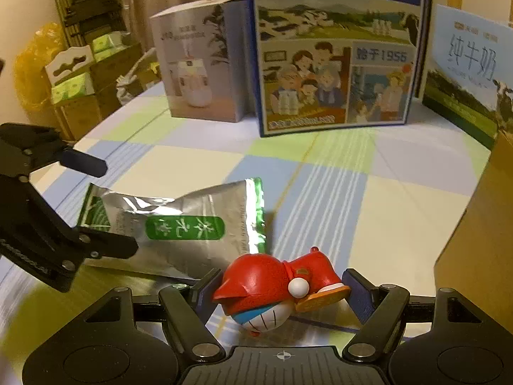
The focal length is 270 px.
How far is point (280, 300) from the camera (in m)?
0.12
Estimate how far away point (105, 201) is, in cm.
21.0
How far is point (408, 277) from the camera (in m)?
0.19
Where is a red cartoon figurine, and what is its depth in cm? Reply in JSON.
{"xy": [261, 290], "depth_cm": 11.5}
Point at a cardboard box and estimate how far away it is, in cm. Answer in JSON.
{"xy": [503, 256], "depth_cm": 9.5}
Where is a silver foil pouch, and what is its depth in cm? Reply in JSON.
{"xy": [188, 235], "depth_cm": 18.9}
